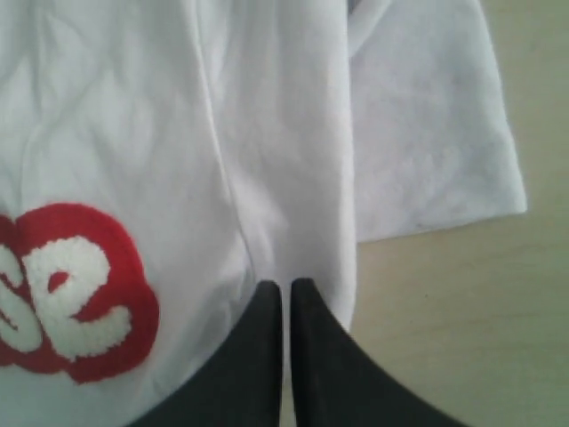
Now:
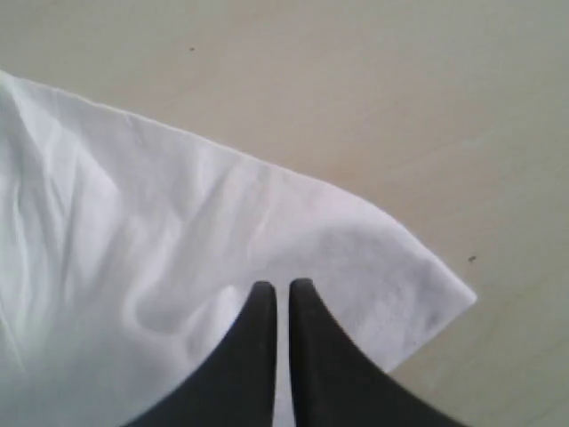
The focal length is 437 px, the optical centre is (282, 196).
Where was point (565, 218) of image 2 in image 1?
out of view
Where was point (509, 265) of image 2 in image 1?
out of view
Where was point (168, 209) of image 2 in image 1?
out of view
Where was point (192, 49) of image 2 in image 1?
out of view
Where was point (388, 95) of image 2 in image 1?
out of view
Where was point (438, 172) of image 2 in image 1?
out of view
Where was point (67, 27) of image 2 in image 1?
out of view
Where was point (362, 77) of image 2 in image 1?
out of view
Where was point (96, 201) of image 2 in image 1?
out of view
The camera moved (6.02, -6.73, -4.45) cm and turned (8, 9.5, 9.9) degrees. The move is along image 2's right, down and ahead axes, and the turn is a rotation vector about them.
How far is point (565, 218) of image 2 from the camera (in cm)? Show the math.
Same point in image 1: out of view, so can't triangulate
Estimated depth ≈ 15.1 cm
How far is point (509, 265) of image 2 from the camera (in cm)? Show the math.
Same point in image 1: out of view, so can't triangulate
Estimated depth ≈ 15.5 cm
